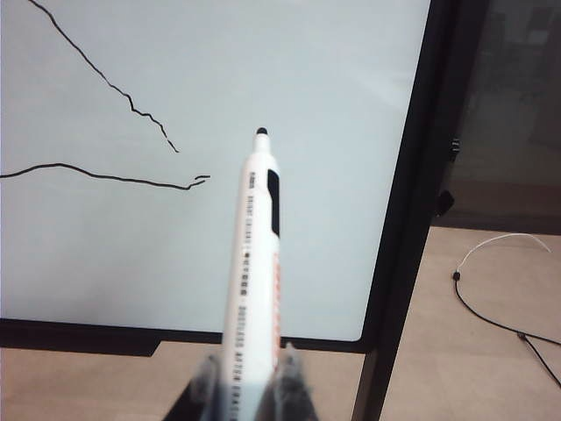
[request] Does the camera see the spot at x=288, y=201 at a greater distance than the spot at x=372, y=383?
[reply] no
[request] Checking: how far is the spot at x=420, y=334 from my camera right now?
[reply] 148 cm
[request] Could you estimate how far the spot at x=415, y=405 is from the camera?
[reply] 120 cm
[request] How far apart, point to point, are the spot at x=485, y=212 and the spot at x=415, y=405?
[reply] 147 cm
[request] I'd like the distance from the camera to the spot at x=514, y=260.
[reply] 202 cm
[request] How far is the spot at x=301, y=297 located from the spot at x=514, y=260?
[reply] 198 cm
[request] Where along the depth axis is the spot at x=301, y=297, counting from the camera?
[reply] 41 cm
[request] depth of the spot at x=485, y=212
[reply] 232 cm
